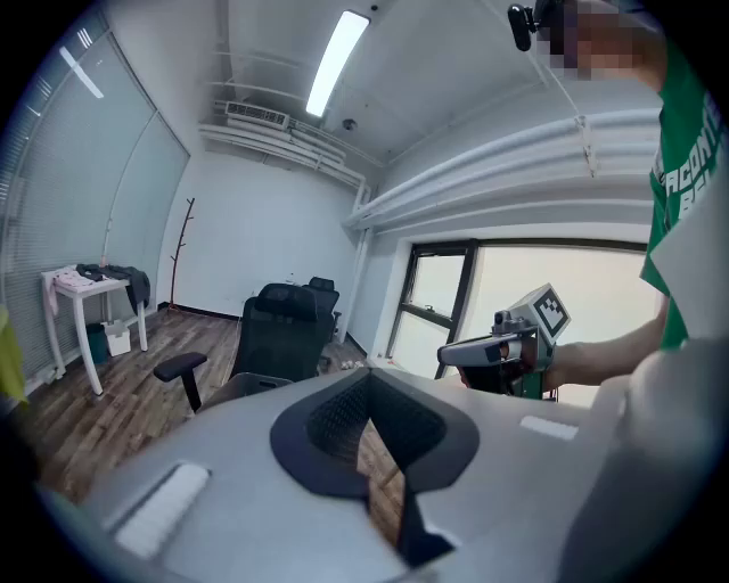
viewer distance to the surface at (378,159): 248 cm
distance from camera to the surface at (381,353): 237 cm
estimated depth of the surface at (294,263): 265 cm
depth to the surface at (361,223): 258 cm
the surface at (383,273) depth estimate: 242 cm
the surface at (391,342) z distance from camera: 240 cm
